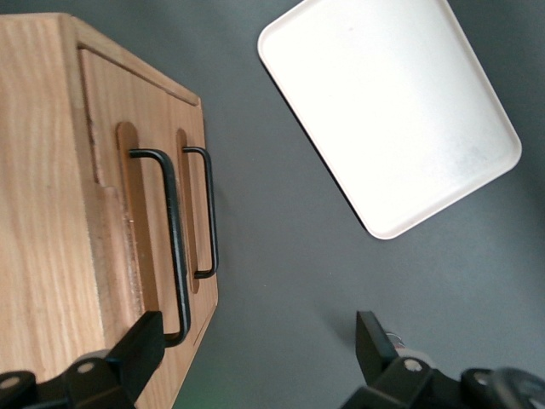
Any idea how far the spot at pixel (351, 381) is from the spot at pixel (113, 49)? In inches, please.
About 24.3 inches apart.
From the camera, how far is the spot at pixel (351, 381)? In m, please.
The spot at pixel (351, 381) sits about 0.593 meters away.
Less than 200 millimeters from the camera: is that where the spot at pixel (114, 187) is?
no
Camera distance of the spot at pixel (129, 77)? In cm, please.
That's 26.9 centimeters.
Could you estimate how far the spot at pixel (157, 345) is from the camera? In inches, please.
Roughly 5.3 inches from the viewpoint.
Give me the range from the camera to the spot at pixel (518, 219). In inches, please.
The depth is 20.8 inches.
